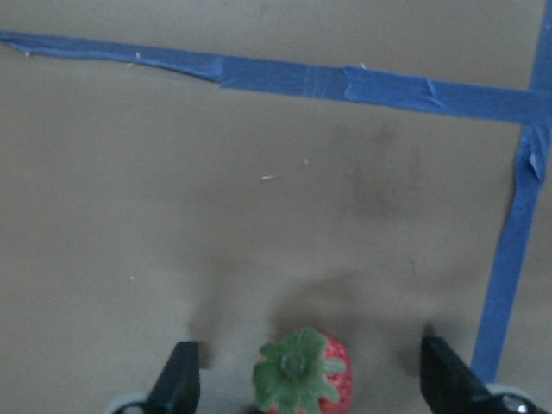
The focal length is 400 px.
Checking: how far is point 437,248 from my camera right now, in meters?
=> The camera is 0.136 meters from point 437,248.
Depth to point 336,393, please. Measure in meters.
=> 0.118 meters or so.
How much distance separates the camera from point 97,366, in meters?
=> Close to 0.149 meters.
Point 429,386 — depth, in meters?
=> It's about 0.140 meters away.
